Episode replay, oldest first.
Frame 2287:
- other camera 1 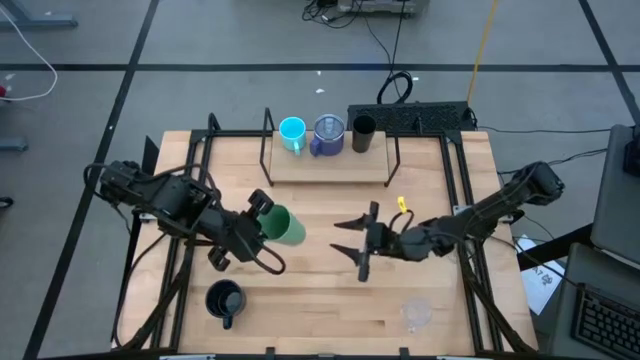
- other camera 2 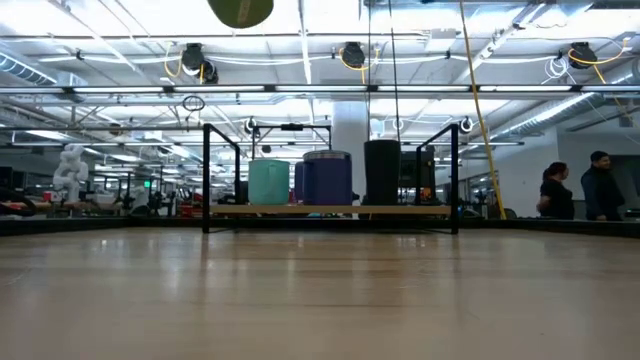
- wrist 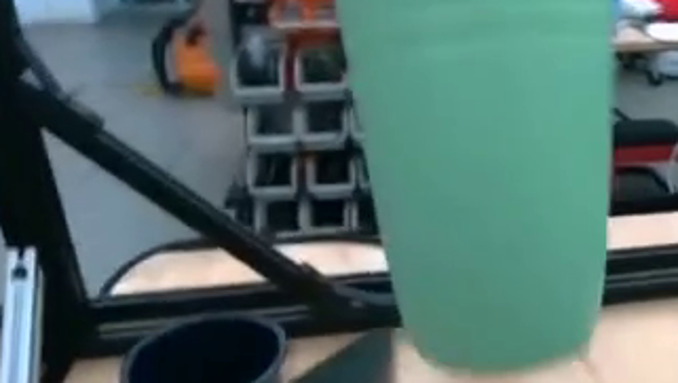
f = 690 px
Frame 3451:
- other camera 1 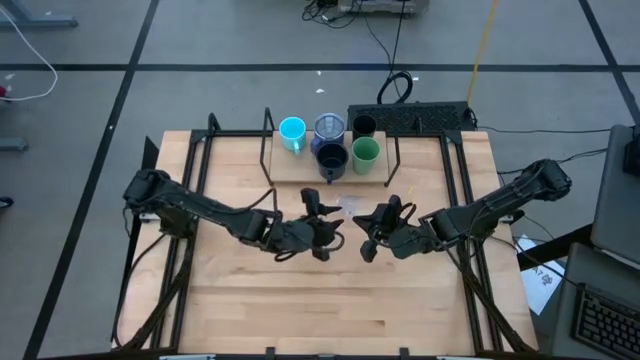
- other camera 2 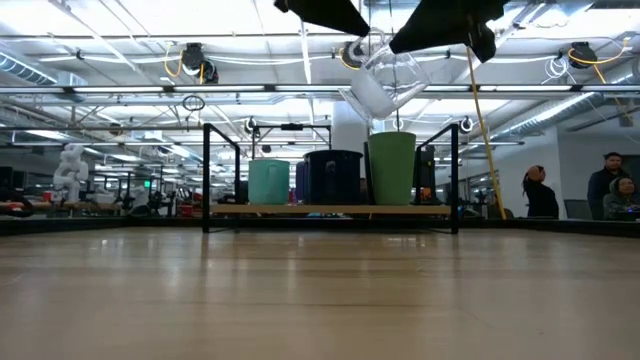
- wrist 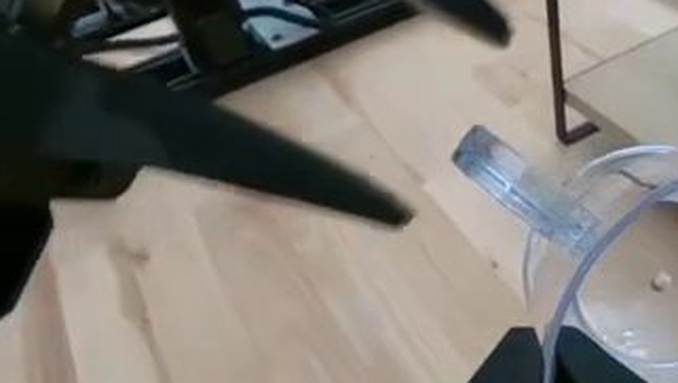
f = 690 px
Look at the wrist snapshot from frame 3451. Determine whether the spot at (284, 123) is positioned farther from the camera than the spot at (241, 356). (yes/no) yes
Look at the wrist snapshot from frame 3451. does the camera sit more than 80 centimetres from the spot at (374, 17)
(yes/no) no
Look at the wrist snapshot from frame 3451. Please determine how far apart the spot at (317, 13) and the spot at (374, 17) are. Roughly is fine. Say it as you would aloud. five centimetres
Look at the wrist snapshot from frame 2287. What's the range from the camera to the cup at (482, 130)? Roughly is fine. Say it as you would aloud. seventeen centimetres
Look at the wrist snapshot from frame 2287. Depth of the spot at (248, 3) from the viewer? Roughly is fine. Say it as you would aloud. two hundred twenty-three centimetres
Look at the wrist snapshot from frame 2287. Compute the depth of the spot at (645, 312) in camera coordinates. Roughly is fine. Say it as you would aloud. fifty-nine centimetres
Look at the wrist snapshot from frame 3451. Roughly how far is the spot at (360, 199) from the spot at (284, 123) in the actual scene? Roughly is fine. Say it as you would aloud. forty-four centimetres
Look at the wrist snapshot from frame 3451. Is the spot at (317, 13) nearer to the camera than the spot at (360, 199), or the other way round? the spot at (360, 199)
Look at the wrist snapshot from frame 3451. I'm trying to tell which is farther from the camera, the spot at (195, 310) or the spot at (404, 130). the spot at (404, 130)
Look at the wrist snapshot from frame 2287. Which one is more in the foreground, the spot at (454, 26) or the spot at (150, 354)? the spot at (454, 26)
